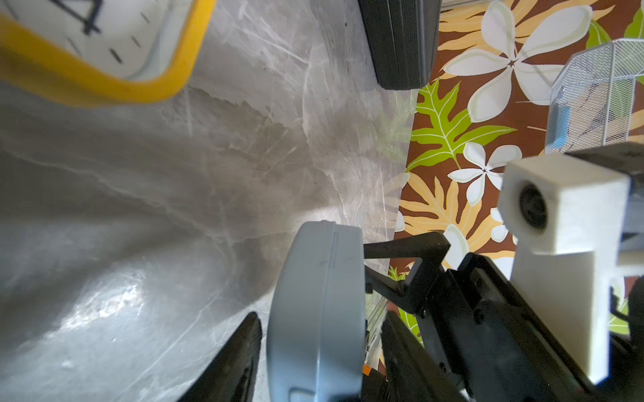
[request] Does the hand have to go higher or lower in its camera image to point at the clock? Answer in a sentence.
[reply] The answer is up.
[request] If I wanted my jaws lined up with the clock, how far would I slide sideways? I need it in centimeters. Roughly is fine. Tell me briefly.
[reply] Roughly 6 centimeters left.
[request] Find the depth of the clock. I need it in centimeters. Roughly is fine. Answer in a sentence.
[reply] The camera is 6 centimeters from the clock.
